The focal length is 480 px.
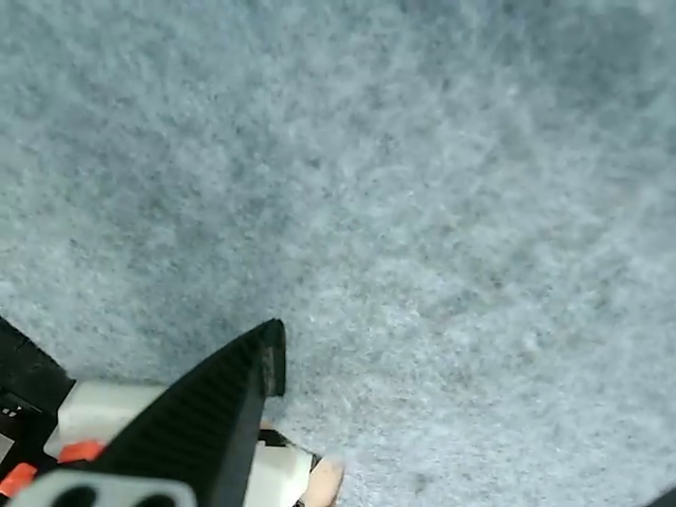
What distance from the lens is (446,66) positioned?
0.103 metres

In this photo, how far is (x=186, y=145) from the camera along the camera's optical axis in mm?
122

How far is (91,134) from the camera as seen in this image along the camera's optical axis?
0.124m

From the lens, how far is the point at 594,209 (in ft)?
0.392

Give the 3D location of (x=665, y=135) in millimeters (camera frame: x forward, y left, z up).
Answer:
(106, -74, 25)

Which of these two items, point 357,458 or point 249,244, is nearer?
point 249,244

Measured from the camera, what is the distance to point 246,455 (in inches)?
4.02

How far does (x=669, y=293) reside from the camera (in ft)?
0.433

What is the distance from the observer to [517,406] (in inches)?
6.63

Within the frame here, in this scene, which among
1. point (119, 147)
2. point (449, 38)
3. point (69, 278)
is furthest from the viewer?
point (69, 278)

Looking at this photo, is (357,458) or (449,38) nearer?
(449,38)

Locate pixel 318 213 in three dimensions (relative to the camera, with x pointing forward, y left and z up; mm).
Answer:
(130, 3, 10)

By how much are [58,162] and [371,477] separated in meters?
0.171

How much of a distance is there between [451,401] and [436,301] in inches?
1.90

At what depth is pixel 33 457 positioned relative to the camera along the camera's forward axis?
0.683ft

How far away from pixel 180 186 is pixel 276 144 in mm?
31

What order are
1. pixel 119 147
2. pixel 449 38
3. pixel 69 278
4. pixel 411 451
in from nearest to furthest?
1. pixel 449 38
2. pixel 119 147
3. pixel 69 278
4. pixel 411 451

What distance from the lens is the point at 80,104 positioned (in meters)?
0.119

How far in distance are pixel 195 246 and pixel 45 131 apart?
4.8 centimetres

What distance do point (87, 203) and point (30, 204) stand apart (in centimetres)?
1.8

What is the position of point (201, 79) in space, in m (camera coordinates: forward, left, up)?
(0.112, 0.030, 0.040)

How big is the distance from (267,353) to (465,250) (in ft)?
0.197

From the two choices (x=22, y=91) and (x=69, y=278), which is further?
(x=69, y=278)
